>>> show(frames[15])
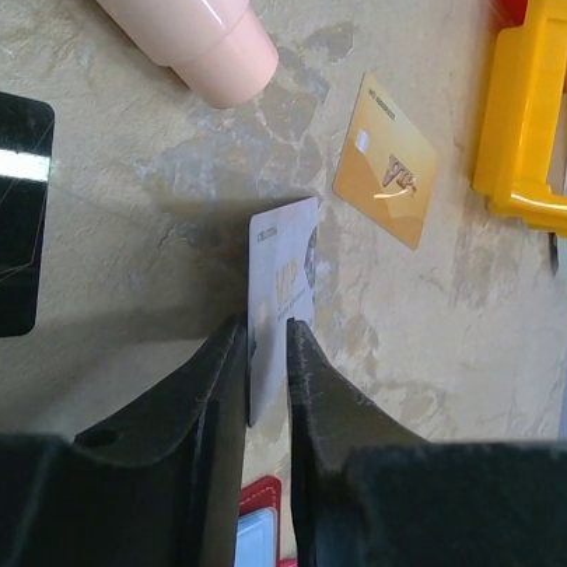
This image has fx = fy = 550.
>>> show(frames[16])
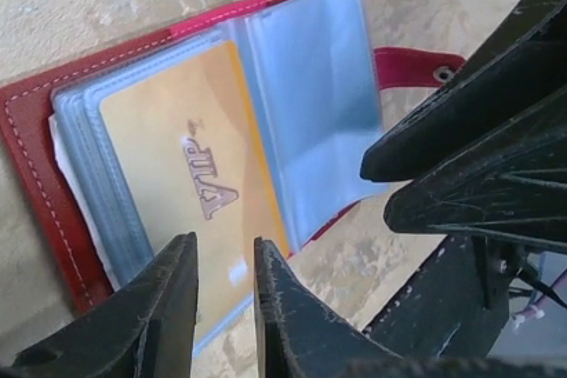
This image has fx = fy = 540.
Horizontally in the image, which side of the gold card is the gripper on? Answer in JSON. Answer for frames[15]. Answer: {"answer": "left"}
